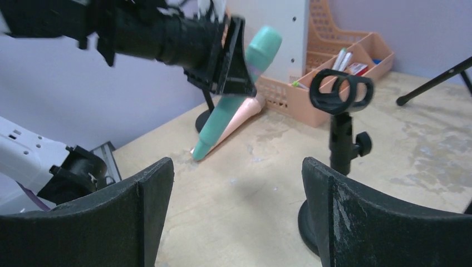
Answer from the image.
From which side should air be blown at the tripod leg at (x=451, y=72) to move it away from the photo's middle, left or right?
Answer:
left
If you read the photo like a line of Hebrew text, does the tripod leg at (x=451, y=72) come before or after the middle?
Answer:
before
